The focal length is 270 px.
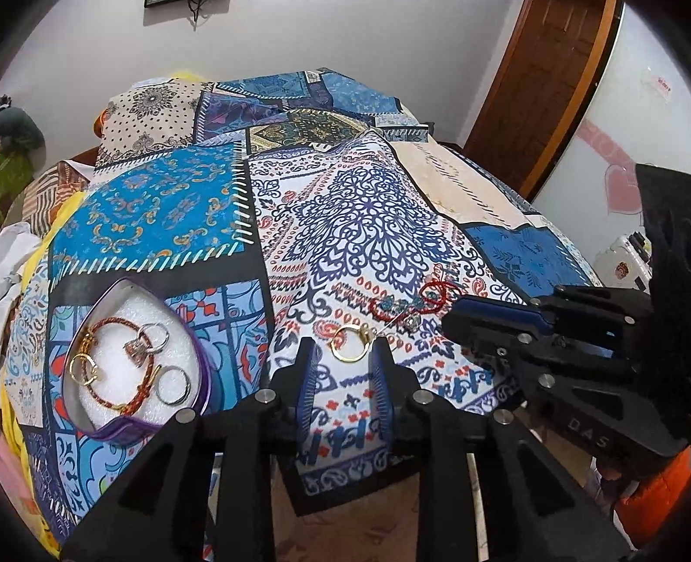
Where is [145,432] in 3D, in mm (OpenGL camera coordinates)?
(-109, -83, -97)

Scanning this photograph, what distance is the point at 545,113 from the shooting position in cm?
107.4

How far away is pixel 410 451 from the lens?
66 mm

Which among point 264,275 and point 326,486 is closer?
point 326,486

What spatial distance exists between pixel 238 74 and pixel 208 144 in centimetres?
109.8

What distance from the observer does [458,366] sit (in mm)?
123

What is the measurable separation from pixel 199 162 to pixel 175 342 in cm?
26.3

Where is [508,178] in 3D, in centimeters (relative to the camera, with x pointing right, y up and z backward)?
(114.6, 71.8, -153.0)

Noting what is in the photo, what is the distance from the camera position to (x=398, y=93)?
142.9cm

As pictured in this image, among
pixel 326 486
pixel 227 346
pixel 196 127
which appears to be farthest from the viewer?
pixel 196 127

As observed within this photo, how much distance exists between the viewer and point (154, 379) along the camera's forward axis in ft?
0.356

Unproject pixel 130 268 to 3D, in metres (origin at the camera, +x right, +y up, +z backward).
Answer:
(-0.172, 0.010, -0.163)

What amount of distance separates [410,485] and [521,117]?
81.71 inches

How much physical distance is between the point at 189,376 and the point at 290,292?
0.079 metres

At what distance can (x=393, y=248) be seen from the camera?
16.9 centimetres

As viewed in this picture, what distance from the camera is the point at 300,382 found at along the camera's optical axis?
8.9 centimetres

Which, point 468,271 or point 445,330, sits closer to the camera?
point 445,330

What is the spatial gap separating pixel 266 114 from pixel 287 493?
661 mm

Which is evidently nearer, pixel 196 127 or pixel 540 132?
pixel 196 127

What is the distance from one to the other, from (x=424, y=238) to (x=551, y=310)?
10.3 centimetres

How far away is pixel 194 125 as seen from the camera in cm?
40.8

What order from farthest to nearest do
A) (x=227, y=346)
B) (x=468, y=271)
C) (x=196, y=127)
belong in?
(x=196, y=127) > (x=468, y=271) > (x=227, y=346)

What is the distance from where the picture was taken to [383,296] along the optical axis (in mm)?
150
